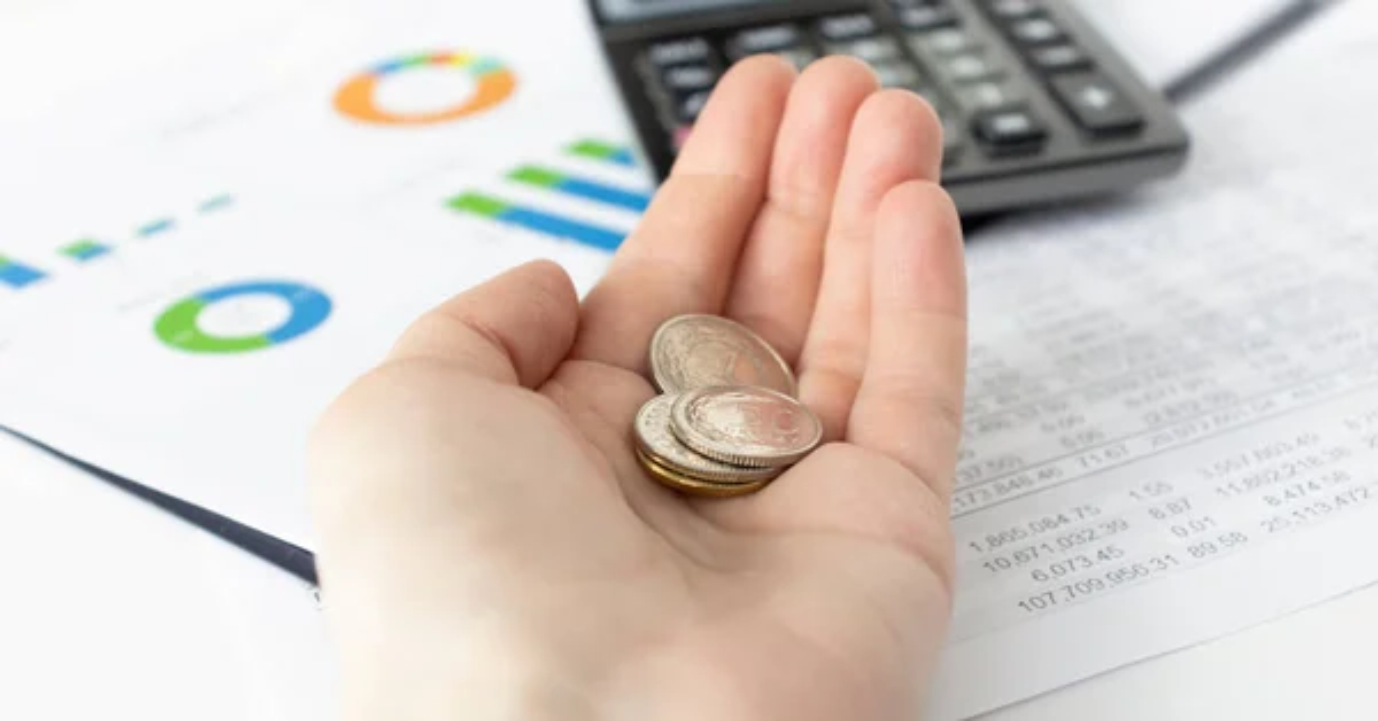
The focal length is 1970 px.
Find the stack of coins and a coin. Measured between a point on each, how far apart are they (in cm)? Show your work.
Stack of coins: at (720, 409), depth ≈ 30.3 cm
Coin: at (745, 425), depth ≈ 30.0 cm
Difference in the image plane ≈ 0.4 cm
Depth difference = 30.3 - 30.0 = 0.3 cm
Straight-line distance = sqrt(difference in the image plane^2 + depth difference^2) = sqrt(0.4^2 + 0.3^2) = 0.5 cm
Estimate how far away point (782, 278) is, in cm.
34.3
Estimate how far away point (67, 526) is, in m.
0.317
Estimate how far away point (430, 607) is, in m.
0.260
